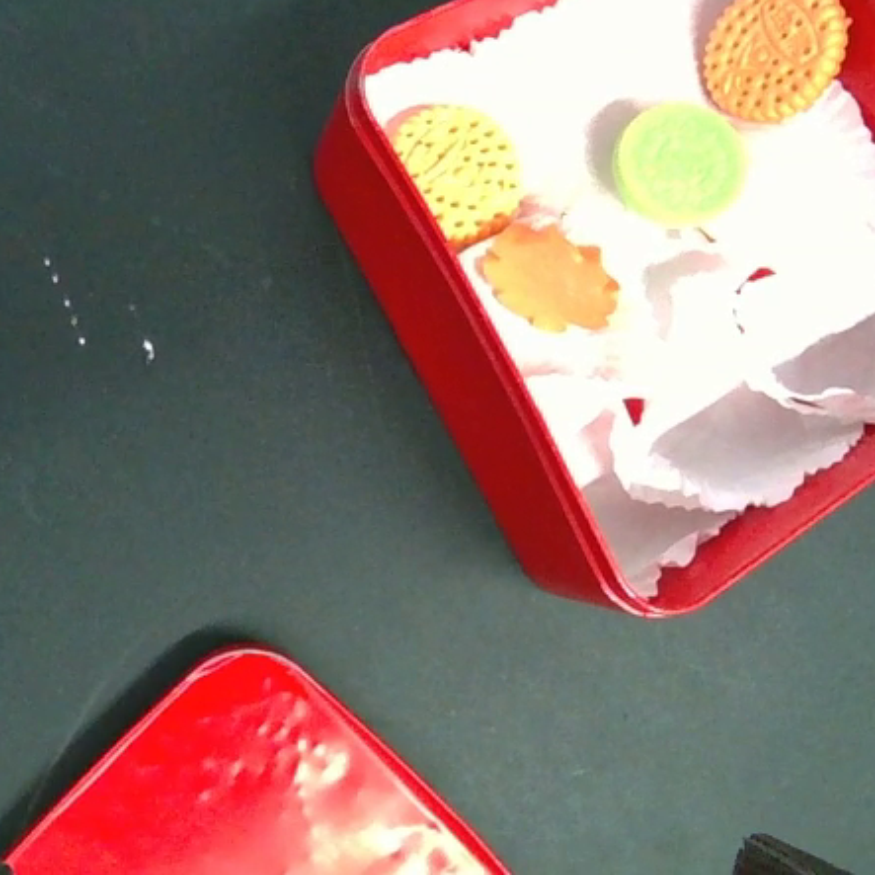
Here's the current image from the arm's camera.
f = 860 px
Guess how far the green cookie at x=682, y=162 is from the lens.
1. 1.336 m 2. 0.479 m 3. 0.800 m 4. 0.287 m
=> 4.
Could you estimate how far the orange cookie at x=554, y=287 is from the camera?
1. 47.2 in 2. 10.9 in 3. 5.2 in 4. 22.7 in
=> 2.
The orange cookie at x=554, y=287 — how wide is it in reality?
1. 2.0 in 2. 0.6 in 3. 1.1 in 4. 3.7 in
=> 3.
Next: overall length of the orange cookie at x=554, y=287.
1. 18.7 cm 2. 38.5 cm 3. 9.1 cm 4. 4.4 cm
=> 4.
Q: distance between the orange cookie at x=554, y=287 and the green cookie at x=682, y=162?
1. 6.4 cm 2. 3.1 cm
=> 1.
